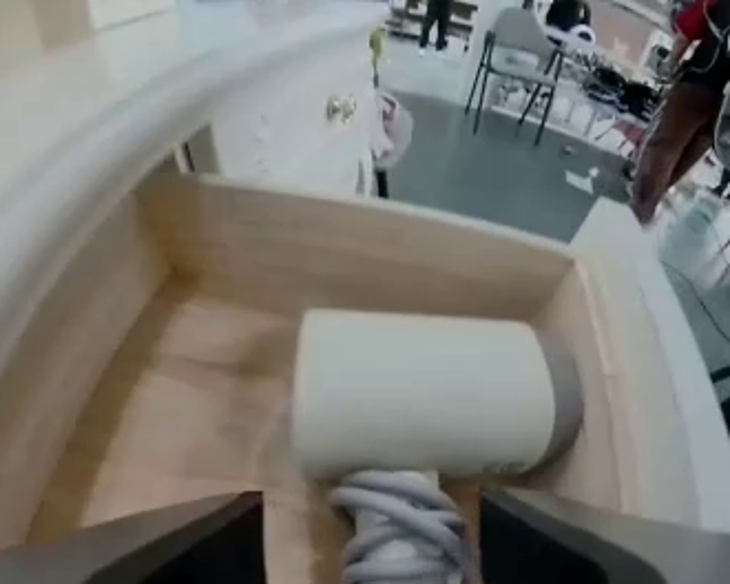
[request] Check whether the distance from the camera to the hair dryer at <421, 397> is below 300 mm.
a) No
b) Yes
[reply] b
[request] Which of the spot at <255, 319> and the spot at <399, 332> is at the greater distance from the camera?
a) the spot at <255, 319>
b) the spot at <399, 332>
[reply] a
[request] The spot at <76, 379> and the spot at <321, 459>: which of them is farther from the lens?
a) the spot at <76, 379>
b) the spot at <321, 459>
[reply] a
